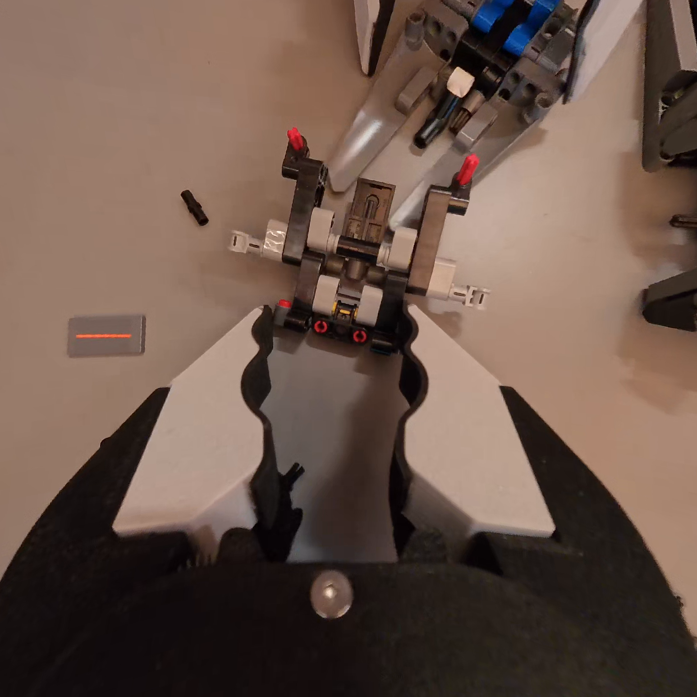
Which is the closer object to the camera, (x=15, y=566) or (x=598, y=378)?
(x=15, y=566)

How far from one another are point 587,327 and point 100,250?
0.213 metres

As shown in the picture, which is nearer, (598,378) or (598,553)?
(598,553)

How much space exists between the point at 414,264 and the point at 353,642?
11.5 cm

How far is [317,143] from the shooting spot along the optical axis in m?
0.163

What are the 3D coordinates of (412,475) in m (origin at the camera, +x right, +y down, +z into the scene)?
(0.012, 0.025, 0.071)

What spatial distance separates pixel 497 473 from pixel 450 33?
0.581 feet

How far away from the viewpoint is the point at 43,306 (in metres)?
0.155

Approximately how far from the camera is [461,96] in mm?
151

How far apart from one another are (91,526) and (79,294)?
0.441 ft

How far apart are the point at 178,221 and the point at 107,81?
79 mm

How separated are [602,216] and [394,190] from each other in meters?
0.091

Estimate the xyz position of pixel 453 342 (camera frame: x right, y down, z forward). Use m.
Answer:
(0.031, -0.002, 0.109)

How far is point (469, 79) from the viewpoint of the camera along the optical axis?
0.148 m

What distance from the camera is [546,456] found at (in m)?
0.076

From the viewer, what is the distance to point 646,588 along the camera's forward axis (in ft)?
0.184

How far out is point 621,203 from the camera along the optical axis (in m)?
0.160

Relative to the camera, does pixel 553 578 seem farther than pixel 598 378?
No

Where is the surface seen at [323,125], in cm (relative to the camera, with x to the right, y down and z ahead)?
(-1.2, -10.2, 16.4)

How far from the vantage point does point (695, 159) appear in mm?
156

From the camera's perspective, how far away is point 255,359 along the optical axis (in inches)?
3.92
